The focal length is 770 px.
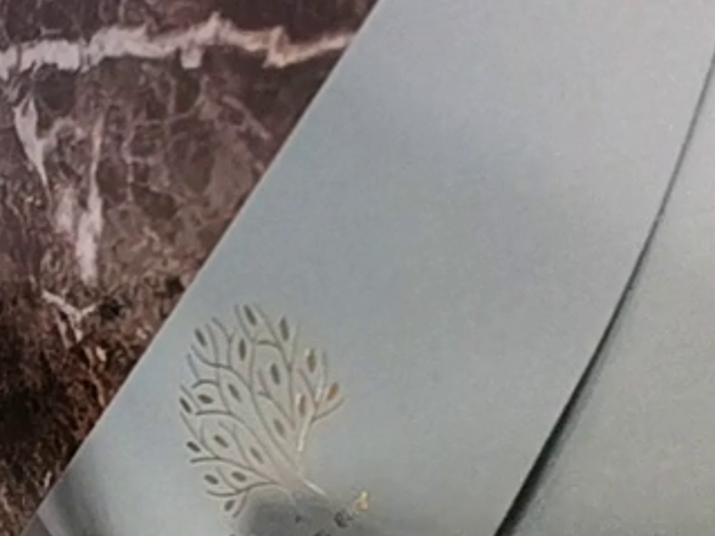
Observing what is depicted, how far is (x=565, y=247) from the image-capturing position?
2.77 inches

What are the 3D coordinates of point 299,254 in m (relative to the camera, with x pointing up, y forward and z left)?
(0.002, 0.092, 0.007)

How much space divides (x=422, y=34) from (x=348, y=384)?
1.57 inches

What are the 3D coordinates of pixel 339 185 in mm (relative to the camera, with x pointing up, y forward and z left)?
(9, 88, 2)

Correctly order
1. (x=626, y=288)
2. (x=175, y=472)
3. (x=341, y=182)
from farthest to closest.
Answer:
1. (x=175, y=472)
2. (x=341, y=182)
3. (x=626, y=288)

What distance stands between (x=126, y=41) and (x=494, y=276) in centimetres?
7.3

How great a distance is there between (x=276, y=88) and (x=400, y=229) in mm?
26

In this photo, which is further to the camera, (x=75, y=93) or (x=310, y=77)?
(x=75, y=93)

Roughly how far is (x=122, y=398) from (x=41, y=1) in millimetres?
77

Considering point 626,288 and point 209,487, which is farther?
point 209,487

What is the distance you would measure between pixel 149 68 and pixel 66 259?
0.040 metres

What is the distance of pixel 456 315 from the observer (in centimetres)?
7.9

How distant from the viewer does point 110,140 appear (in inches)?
4.65

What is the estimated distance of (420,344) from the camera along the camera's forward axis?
82mm

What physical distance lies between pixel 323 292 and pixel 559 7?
4.2cm

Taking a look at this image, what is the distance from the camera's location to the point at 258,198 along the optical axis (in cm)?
9.6

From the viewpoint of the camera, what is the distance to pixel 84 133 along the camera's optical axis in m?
0.124

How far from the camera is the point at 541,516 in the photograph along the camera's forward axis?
0.074m

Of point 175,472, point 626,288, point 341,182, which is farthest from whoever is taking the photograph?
point 175,472

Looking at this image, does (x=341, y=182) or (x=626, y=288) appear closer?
(x=626, y=288)

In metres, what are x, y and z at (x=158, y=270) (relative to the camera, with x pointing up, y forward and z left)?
(-0.001, 0.112, 0.030)

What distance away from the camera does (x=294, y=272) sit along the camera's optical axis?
9.3cm

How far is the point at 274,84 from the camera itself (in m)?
0.094
